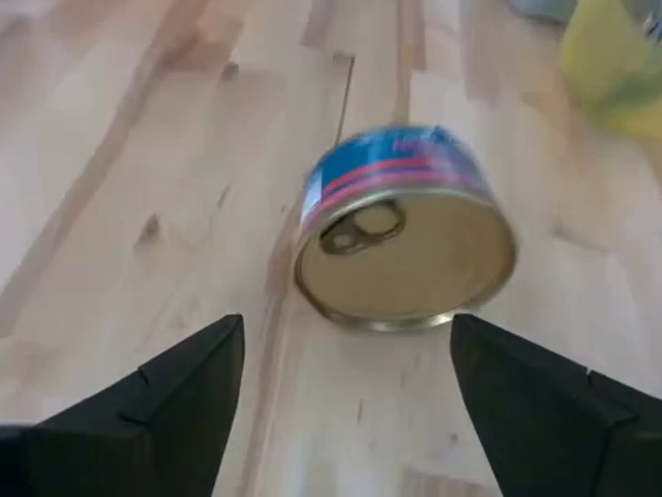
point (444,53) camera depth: 37.2 cm.
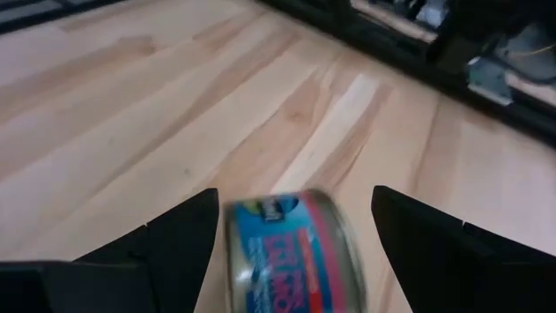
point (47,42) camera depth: 25.6 cm.
